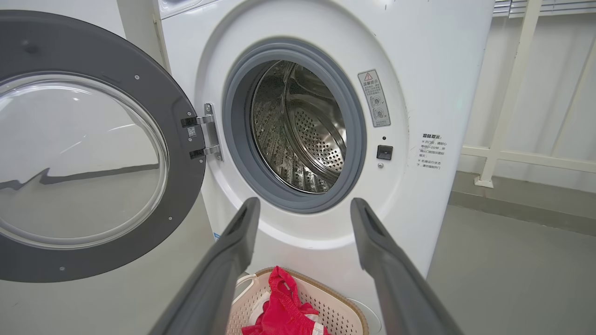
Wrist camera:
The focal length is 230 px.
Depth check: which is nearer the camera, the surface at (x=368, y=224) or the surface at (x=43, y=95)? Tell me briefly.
It looks like the surface at (x=368, y=224) is nearer.
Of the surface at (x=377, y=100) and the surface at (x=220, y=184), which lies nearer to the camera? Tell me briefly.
The surface at (x=377, y=100) is closer to the camera.
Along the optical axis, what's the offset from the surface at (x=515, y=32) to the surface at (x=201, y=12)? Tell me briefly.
-47.1 centimetres, approximately.
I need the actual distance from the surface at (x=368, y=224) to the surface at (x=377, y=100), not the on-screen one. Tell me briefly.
About 29.0 centimetres.
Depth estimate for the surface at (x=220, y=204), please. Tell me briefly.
63.9 centimetres.
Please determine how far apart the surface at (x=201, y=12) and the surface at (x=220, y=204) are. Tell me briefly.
My estimate is 43.7 centimetres.
